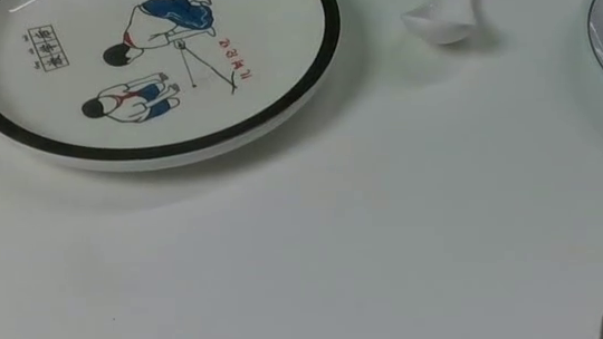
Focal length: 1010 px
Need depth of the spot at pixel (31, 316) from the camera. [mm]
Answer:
407 mm from the camera.
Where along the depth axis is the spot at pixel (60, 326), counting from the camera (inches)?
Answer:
About 15.9 in.
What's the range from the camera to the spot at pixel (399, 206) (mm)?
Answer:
Around 440 mm.
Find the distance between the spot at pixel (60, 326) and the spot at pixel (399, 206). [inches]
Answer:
Roughly 5.9 in in a straight line.
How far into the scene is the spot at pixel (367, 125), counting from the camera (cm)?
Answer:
Approximately 47.6 cm.
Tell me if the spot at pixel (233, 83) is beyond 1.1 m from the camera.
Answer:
No.
